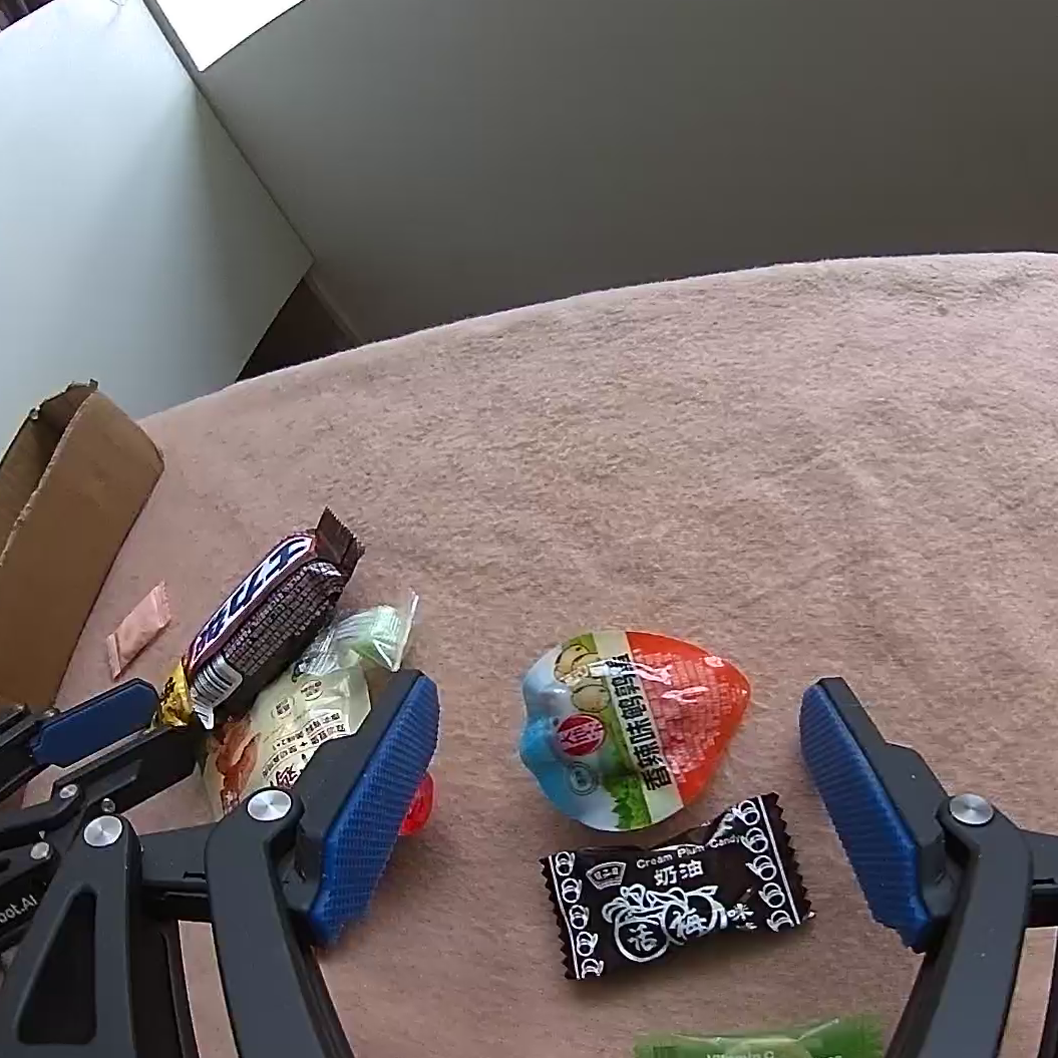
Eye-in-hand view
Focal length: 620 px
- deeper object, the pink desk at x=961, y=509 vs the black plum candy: The pink desk
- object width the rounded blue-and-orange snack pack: 4 centimetres
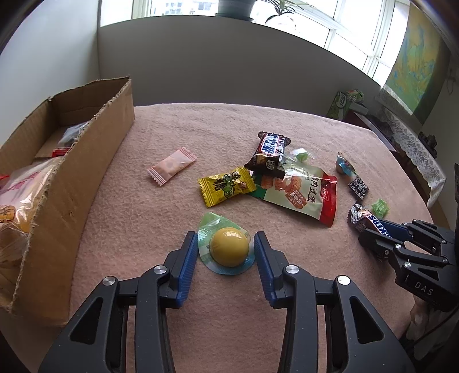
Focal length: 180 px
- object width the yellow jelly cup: 3 centimetres
